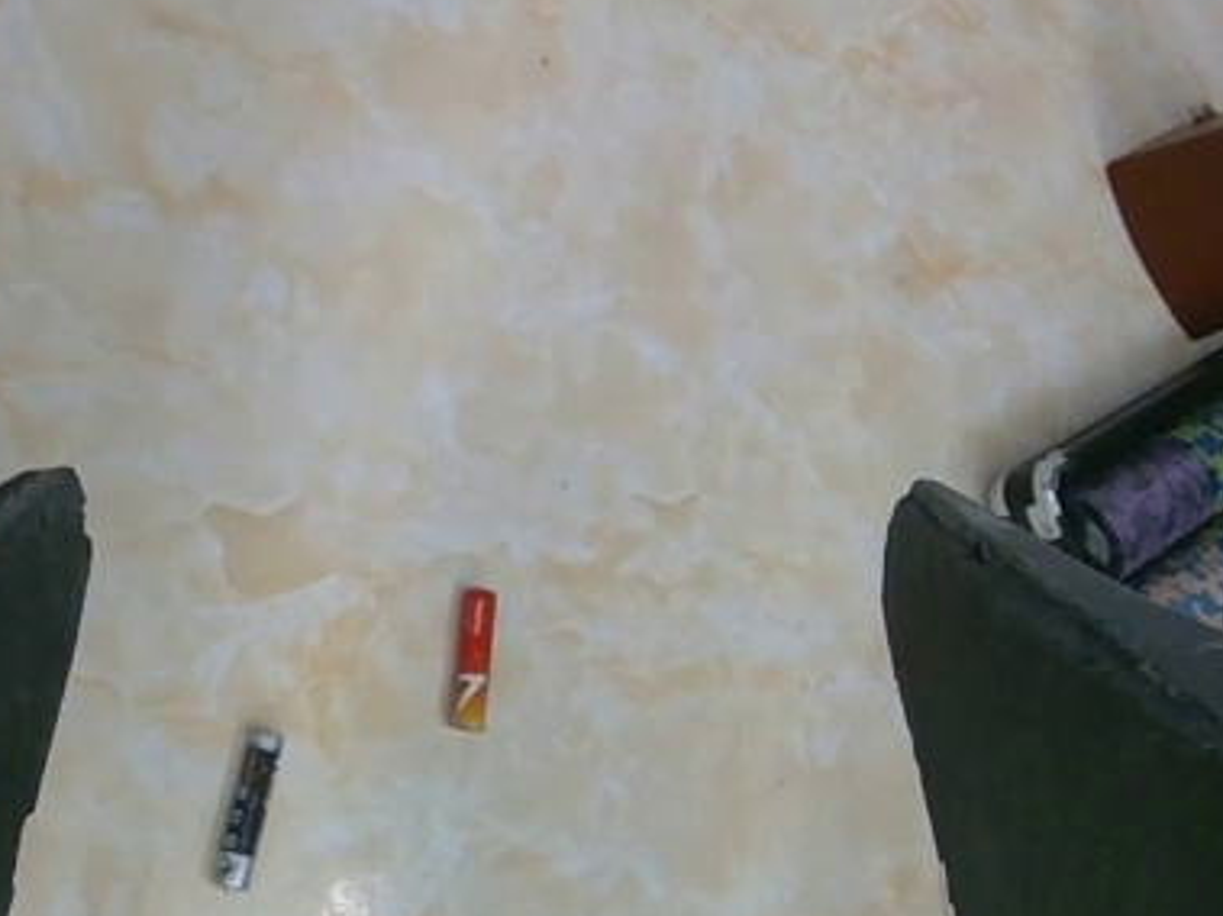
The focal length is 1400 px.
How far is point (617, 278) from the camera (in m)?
0.502
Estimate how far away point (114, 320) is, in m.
0.410
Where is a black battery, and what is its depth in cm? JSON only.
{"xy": [262, 746], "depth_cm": 39.2}
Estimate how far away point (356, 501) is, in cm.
43.2
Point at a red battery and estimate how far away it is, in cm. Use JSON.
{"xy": [482, 595], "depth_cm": 43.7}
